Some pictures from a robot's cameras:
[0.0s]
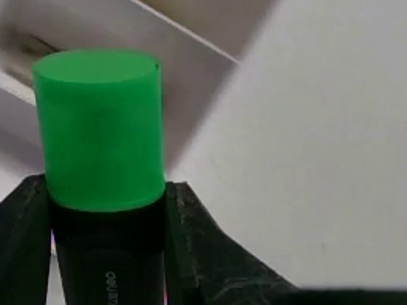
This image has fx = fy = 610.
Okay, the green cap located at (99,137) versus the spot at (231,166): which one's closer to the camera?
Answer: The green cap located at (99,137).
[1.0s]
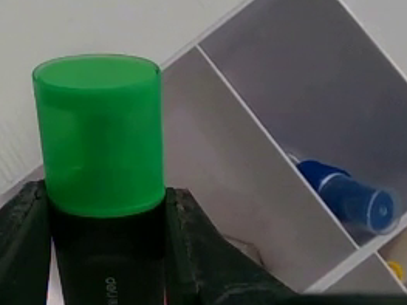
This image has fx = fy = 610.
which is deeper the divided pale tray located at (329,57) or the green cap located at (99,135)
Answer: The divided pale tray.
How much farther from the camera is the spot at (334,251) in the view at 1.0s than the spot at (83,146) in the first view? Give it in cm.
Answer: 10.8cm.
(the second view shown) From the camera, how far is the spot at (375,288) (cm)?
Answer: Around 23.3cm.
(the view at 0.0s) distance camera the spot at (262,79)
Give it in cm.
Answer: Around 37.6cm.
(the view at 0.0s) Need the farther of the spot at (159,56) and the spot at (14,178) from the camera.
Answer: The spot at (14,178).
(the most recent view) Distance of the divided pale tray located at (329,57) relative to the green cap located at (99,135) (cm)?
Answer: Around 14.8cm.
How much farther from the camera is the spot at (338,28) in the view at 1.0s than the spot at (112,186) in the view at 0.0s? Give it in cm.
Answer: 11.1cm.
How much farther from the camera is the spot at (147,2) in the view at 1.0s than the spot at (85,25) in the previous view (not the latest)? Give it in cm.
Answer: 9.1cm.
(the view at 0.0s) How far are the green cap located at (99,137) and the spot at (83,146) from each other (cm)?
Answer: Around 0.4cm.
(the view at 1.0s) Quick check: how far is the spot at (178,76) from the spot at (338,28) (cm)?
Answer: Around 6.3cm.
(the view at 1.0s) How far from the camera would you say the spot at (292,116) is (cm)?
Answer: Around 27.6cm.
